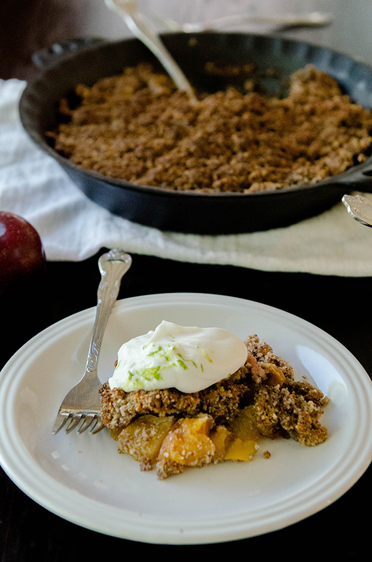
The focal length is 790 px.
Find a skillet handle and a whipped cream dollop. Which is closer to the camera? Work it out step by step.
Skillet handle: pixel (62, 50), depth ≈ 78.9 cm
Whipped cream dollop: pixel (177, 359), depth ≈ 40.9 cm
Compare the depths: 40.9 < 78.9
Answer: whipped cream dollop
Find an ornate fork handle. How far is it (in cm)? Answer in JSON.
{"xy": [105, 298], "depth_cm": 49.9}
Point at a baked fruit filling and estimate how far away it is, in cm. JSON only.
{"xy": [215, 416], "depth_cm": 41.3}
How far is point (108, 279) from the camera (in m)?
0.523
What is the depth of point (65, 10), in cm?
106.0
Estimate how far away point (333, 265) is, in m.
0.563
